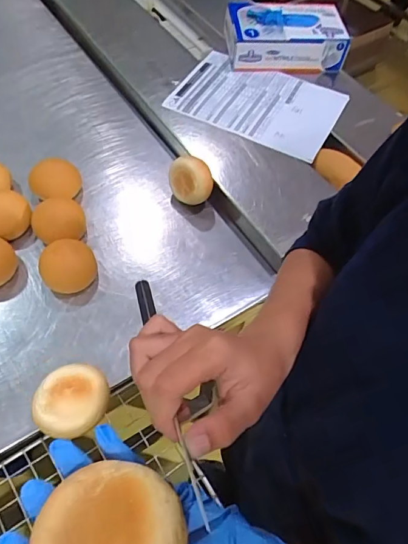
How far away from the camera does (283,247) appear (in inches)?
24.54

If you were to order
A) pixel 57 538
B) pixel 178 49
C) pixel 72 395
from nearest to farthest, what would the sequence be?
pixel 57 538 < pixel 72 395 < pixel 178 49

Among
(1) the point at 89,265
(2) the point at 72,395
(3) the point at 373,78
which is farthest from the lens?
(3) the point at 373,78

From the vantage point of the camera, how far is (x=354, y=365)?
406 millimetres

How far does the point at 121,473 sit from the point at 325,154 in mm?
618

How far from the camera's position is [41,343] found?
55.3 cm

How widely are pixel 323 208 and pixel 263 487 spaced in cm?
27.3

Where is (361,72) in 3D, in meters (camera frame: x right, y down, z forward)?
(0.803, -1.018, 2.144)

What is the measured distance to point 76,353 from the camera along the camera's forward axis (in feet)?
1.801

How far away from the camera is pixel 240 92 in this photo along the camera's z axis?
781 mm

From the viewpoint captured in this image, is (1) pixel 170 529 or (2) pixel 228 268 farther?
(2) pixel 228 268

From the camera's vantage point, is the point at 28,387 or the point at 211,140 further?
the point at 211,140

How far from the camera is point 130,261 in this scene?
2.082 feet

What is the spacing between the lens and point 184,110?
759 millimetres

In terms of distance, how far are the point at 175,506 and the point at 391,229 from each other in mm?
315

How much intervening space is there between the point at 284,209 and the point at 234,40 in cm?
36.5

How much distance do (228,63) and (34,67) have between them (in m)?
0.417

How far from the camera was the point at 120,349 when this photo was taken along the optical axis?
21.95 inches

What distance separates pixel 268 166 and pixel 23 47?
2.096ft

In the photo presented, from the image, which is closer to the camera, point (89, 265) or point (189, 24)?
point (89, 265)

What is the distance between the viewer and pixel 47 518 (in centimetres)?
21.1

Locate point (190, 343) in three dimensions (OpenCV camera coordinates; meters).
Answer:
(-0.008, 0.043, 0.253)

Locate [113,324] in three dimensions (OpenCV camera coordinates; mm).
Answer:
(-126, 72, 578)
